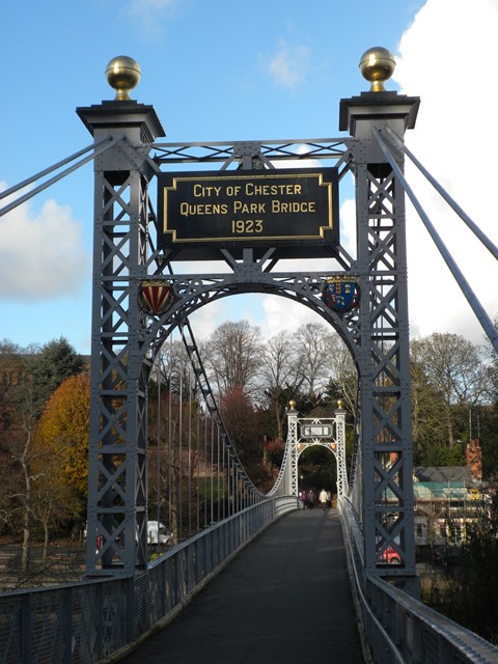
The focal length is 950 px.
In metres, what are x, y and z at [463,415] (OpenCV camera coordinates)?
(9.27, 3.61, 41.12)

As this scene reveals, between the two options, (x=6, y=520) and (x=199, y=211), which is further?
(x=6, y=520)

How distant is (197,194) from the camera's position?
12.3 metres

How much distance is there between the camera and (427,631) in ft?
17.0

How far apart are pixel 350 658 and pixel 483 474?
14061 mm

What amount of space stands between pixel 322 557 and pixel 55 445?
1443 cm

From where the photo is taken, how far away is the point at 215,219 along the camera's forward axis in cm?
1220

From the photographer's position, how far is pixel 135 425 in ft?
38.3

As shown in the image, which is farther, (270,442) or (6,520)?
(270,442)

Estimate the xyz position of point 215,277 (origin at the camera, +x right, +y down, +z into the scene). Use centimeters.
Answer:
(-43, -69, 1210)

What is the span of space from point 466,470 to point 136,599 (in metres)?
35.1

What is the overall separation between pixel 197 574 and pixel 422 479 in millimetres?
30342

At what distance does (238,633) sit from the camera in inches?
434

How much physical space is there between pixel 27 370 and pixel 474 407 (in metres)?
25.8

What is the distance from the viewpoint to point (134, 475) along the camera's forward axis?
454 inches

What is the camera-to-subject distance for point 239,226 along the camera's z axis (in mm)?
12156

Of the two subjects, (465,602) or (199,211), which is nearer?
(199,211)

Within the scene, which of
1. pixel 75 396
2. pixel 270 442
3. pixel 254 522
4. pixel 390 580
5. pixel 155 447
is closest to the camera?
pixel 390 580

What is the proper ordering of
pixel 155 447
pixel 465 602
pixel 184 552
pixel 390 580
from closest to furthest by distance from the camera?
pixel 390 580
pixel 184 552
pixel 465 602
pixel 155 447

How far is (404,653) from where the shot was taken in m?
6.46

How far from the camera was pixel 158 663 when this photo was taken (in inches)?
361

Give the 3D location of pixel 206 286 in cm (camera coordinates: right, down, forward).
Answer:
(-53, -57, 1205)

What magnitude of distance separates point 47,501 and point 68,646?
76.2 ft
